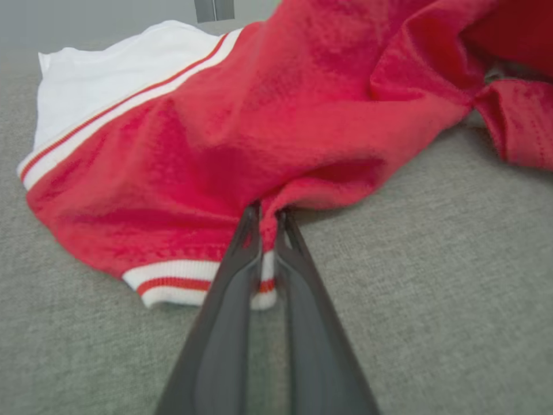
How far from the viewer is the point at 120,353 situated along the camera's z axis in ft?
0.280

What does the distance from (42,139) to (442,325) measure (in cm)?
19.6

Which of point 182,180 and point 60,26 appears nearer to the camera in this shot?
point 182,180

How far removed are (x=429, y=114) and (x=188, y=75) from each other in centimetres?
12.5

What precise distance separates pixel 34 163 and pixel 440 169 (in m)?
0.182

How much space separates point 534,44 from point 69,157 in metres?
0.204

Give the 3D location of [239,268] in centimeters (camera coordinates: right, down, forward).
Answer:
(-1.0, 1.6, 7.5)

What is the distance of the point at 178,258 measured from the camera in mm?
100

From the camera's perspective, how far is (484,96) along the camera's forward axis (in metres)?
0.128

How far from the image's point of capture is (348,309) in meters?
0.096

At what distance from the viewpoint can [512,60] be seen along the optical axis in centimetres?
13.2

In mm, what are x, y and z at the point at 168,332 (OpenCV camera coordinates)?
(-35, 41, 89)

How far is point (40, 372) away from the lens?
8.1 cm

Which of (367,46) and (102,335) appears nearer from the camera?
(102,335)

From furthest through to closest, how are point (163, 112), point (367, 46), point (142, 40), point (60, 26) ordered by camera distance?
1. point (60, 26)
2. point (142, 40)
3. point (367, 46)
4. point (163, 112)

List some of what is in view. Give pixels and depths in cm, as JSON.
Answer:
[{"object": "red cloth", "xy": [259, 126], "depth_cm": 9.8}]

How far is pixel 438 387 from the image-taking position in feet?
0.283

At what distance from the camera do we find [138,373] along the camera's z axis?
8.3 cm
